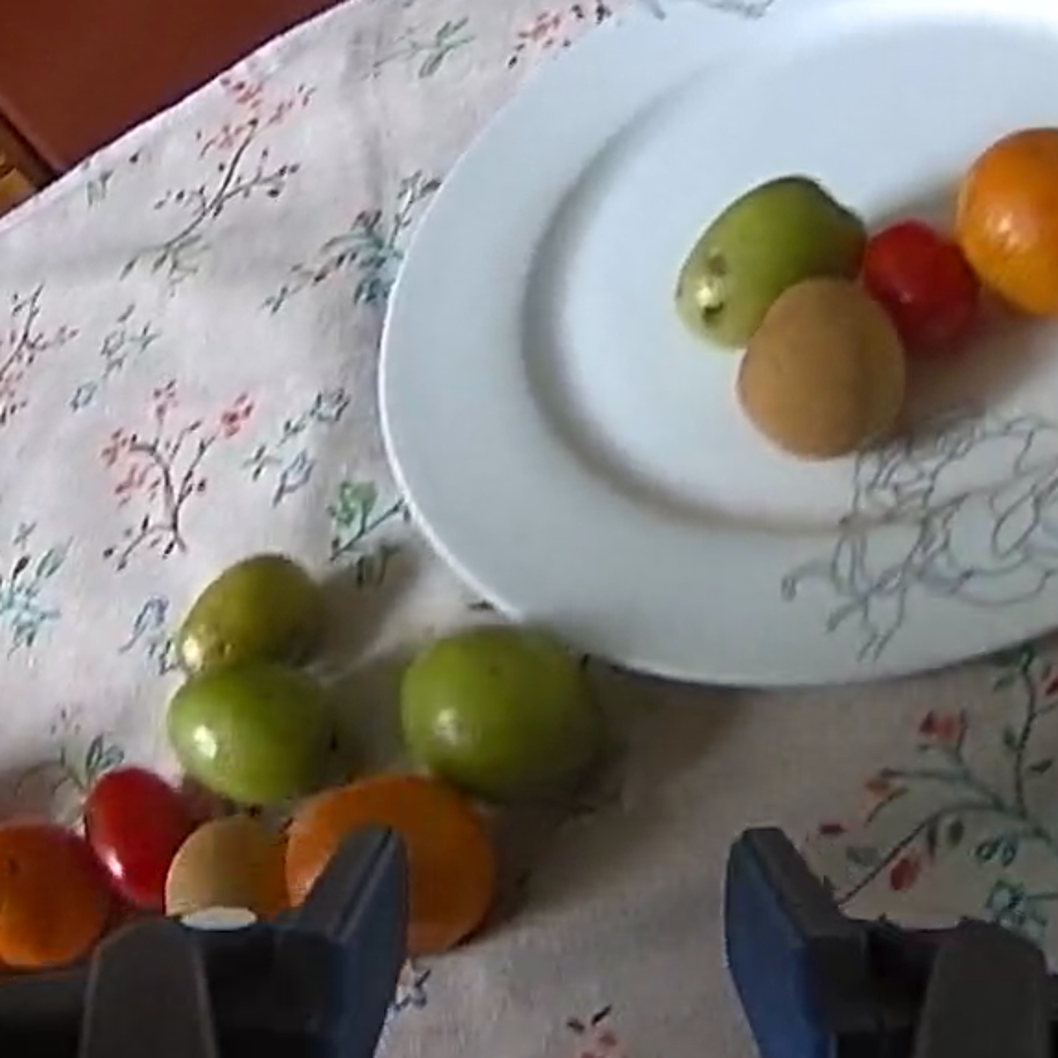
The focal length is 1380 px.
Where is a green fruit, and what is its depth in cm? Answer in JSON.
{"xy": [767, 257], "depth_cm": 23.6}
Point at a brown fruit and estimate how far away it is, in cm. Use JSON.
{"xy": [822, 366], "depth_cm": 22.0}
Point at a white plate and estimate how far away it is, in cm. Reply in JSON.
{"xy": [497, 442], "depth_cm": 26.4}
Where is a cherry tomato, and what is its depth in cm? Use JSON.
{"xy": [922, 281], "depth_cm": 22.7}
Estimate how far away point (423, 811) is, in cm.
20.6
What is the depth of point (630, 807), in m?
0.217
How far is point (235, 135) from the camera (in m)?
0.398
